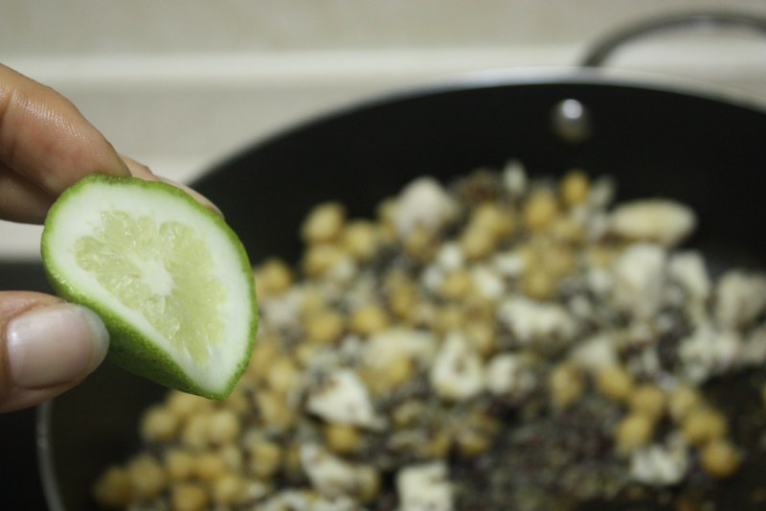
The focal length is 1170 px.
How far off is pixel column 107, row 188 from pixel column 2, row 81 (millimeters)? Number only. 37
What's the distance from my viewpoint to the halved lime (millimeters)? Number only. 167
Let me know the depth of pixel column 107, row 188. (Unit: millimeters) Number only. 167
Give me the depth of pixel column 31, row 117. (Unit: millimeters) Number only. 190
